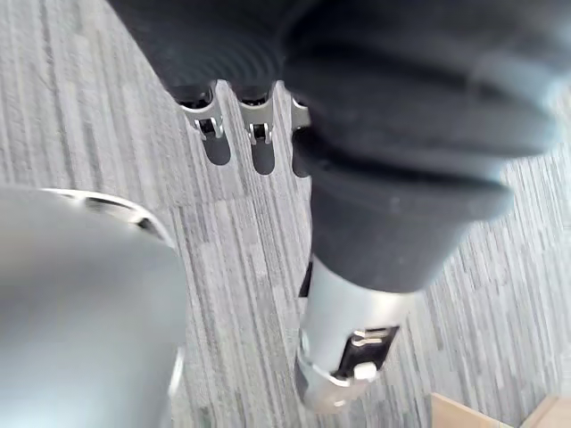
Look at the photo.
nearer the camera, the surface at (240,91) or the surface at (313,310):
the surface at (313,310)
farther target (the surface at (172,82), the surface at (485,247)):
the surface at (485,247)
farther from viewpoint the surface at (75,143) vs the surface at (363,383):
the surface at (75,143)
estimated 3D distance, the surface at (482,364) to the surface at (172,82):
1.317 m
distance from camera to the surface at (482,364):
1.005 m
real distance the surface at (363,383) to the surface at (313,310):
0.047 m
